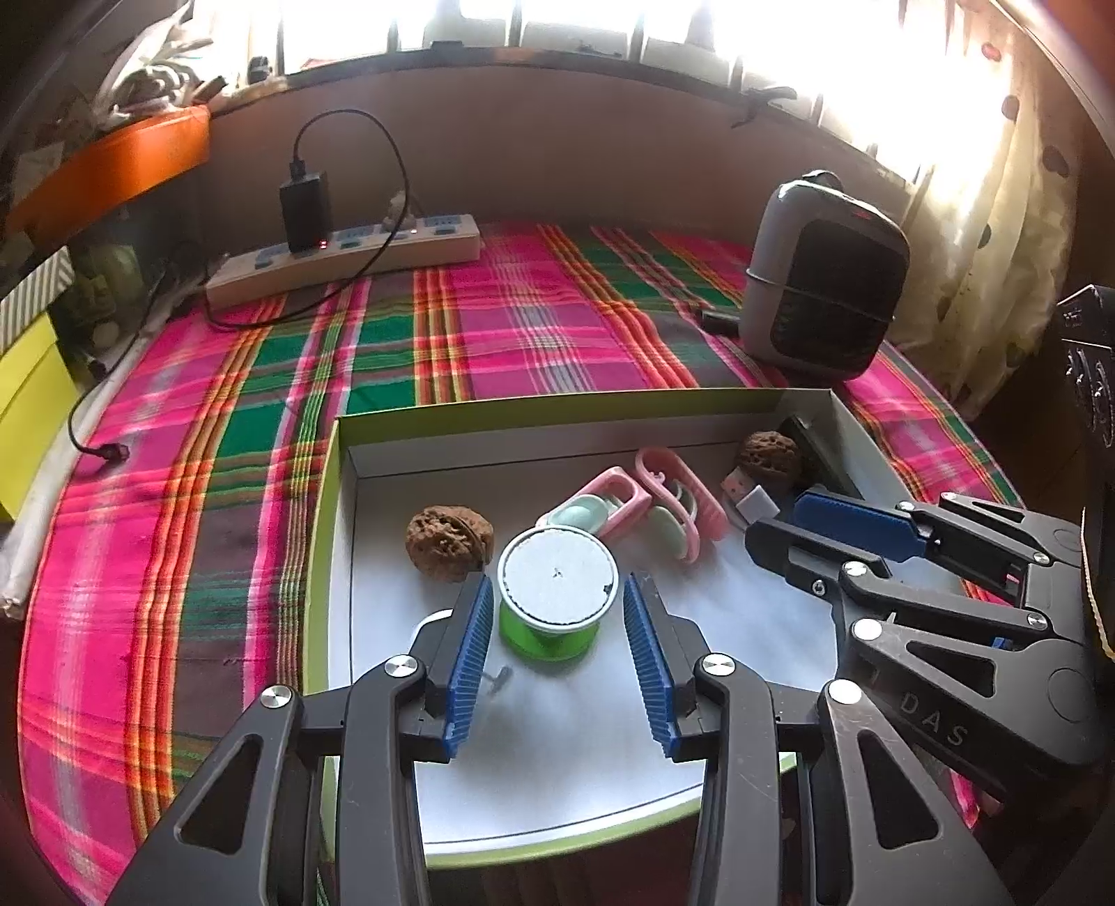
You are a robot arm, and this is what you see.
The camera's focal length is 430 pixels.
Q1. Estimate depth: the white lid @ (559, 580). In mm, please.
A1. 116 mm.

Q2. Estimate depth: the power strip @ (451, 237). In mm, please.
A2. 313 mm.

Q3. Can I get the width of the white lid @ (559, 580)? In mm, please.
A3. 33 mm.

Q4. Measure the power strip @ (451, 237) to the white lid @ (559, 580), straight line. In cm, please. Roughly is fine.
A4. 31 cm.

